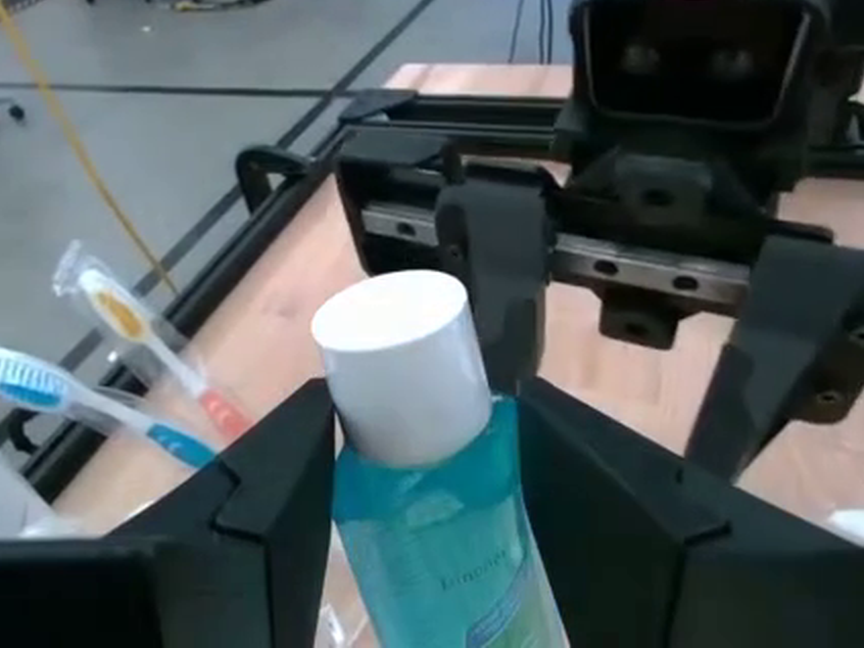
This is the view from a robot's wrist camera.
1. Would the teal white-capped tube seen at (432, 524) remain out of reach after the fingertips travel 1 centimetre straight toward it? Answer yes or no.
yes
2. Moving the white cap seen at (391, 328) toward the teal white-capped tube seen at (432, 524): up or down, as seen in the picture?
down
